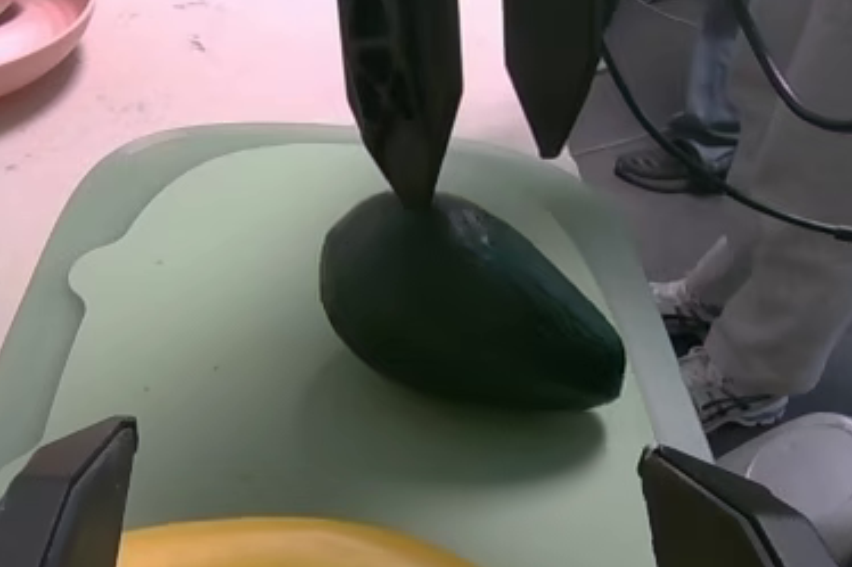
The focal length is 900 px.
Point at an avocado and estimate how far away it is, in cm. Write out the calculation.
Position in the image: (447, 303)
Opposite edges: (321, 249), (625, 366)
Size in the image = √((625 - 321)² + (366 - 249)²) = 326 px
True size ≈ 10.0 cm
Depth = focal length × true size / size in the image = 900 × 10.0 / 326 = 27.6 cm
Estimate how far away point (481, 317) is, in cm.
26.2
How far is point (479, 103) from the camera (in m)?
0.45
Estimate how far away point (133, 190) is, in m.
0.37
